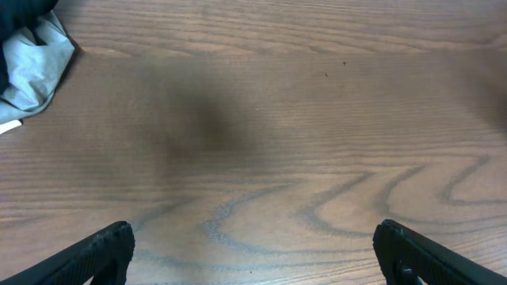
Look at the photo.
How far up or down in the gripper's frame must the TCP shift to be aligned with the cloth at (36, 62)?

up by 1.3 inches

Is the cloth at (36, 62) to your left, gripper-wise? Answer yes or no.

yes

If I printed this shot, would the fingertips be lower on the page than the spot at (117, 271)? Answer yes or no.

no

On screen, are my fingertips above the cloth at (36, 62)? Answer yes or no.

no

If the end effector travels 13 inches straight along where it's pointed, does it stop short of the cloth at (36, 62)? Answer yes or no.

no

